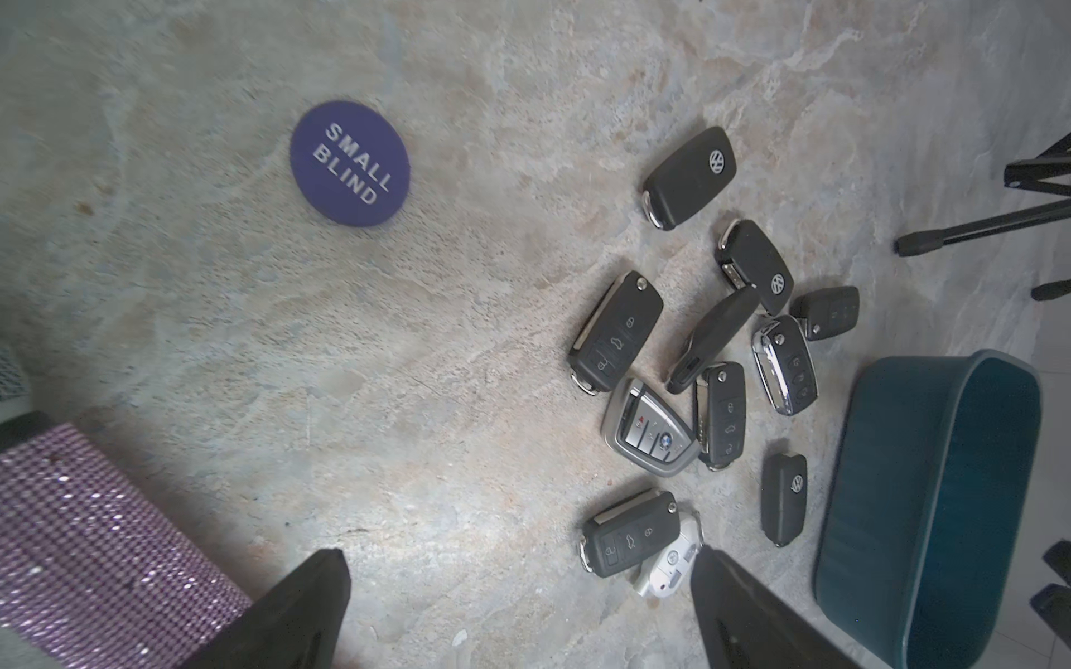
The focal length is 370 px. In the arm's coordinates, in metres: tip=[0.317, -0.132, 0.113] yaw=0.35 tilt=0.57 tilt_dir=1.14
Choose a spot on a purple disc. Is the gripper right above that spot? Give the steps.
Purple disc: at (347, 149)
Where the gripper would land: (440, 443)
Gap right in the image ≈ -0.038 m
Gap up in the image ≈ 0.124 m
Image right, in the arm's axes = (cos(yaw), sin(yaw)) = (cos(0.35), sin(0.35)) = (0.939, 0.343)
Image up, in the arm's axes = (-sin(yaw), cos(yaw)) = (-0.343, 0.939)
Move = gap right · image right + gap up · image up = -0.038 · (0.939, 0.343) + 0.124 · (-0.343, 0.939) = (-0.078, 0.103) m
New position = tip + move = (0.317, -0.132) + (-0.078, 0.103) = (0.239, -0.029) m
Distance to move = √((-0.078)² + 0.103²) = 0.129 m
Lined up (within 0.02 m)? 0.129 ≥ 0.02, so no
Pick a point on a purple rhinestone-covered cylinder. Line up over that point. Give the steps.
Purple rhinestone-covered cylinder: at (113, 593)
Where the gripper would land: (440, 443)
Gap right in the image ≈ -0.108 m
Gap up in the image ≈ -0.020 m
Image right, in the arm's axes = (cos(yaw), sin(yaw)) = (cos(0.35), sin(0.35)) = (0.939, 0.343)
Image up, in the arm's axes = (-sin(yaw), cos(yaw)) = (-0.343, 0.939)
Move = gap right · image right + gap up · image up = -0.108 · (0.939, 0.343) + (-0.020) · (-0.343, 0.939) = (-0.095, -0.056) m
New position = tip + move = (0.317, -0.132) + (-0.095, -0.056) = (0.222, -0.188) m
Distance to move = √((-0.095)² + (-0.056)²) = 0.110 m
Lined up already (within 0.02 m)? 0.110 ≥ 0.02, so no
